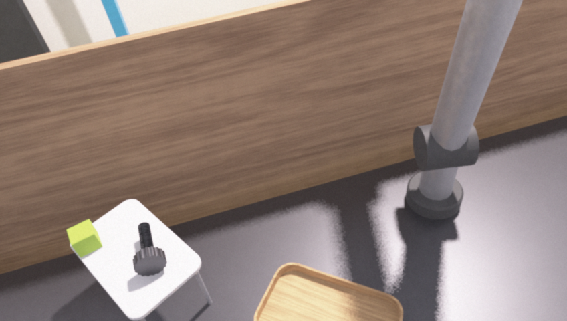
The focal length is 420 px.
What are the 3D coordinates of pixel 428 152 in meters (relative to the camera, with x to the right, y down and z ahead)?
(0.249, -0.014, 0.727)

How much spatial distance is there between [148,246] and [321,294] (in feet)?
1.005

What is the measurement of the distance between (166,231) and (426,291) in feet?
1.488

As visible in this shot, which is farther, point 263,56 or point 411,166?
point 411,166

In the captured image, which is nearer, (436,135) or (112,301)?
(436,135)

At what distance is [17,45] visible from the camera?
7.972ft

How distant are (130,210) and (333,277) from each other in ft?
1.230

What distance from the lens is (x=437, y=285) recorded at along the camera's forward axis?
0.736 m

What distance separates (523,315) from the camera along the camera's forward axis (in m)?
0.684

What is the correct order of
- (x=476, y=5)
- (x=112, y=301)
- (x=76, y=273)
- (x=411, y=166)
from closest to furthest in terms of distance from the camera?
1. (x=476, y=5)
2. (x=112, y=301)
3. (x=76, y=273)
4. (x=411, y=166)

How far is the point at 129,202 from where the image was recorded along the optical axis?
760 mm

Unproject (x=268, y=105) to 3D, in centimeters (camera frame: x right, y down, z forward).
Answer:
(-2.9, -10.5, 81.8)

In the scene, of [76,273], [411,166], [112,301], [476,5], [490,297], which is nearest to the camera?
[476,5]

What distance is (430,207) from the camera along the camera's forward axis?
814mm

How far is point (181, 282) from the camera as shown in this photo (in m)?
0.634

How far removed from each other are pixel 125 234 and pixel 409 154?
2.183 ft

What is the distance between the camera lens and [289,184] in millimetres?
980

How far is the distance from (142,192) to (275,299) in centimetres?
35.5

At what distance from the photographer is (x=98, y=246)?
0.690 metres

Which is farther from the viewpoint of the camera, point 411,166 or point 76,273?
point 411,166

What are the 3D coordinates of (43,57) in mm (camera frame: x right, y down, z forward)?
(-368, -159, 653)

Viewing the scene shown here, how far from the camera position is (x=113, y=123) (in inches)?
29.59

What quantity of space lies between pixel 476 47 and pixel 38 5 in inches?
102.35
